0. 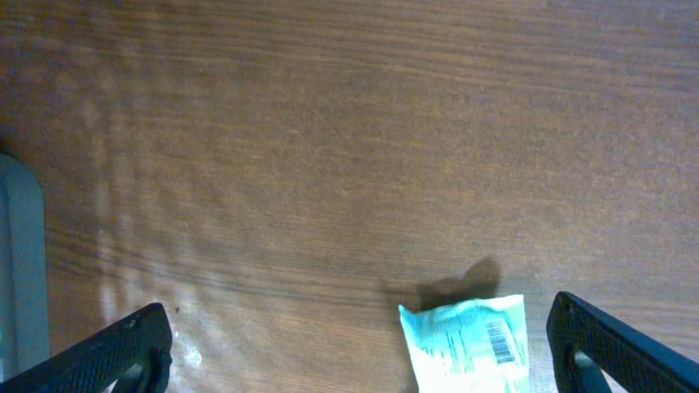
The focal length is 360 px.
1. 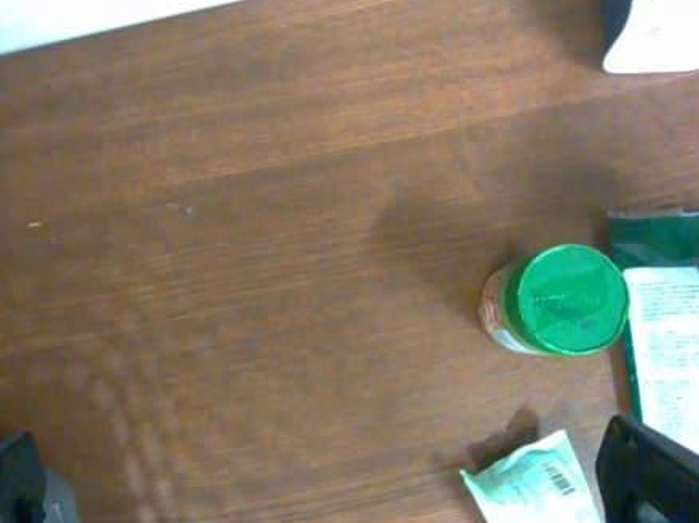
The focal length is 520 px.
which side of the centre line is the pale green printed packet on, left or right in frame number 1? right
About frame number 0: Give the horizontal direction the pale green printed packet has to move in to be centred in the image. left
